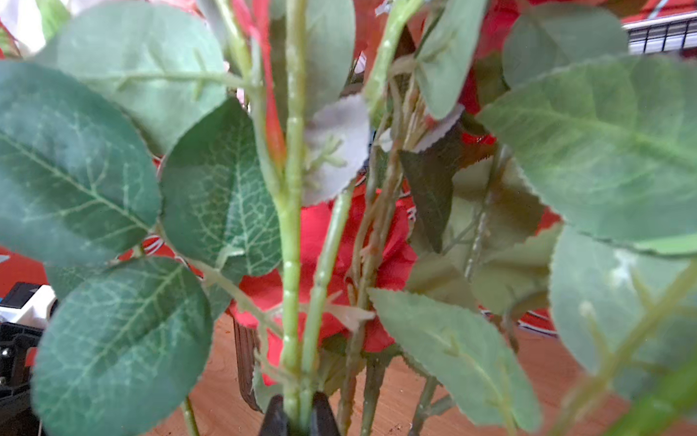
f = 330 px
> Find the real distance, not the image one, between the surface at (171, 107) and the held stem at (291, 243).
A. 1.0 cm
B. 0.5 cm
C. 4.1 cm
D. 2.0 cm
C
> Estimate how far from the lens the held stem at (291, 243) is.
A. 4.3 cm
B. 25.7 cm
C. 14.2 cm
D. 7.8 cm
D
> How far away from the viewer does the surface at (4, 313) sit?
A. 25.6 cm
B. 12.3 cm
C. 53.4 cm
A
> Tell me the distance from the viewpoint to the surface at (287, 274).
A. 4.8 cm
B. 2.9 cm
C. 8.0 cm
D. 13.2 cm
C
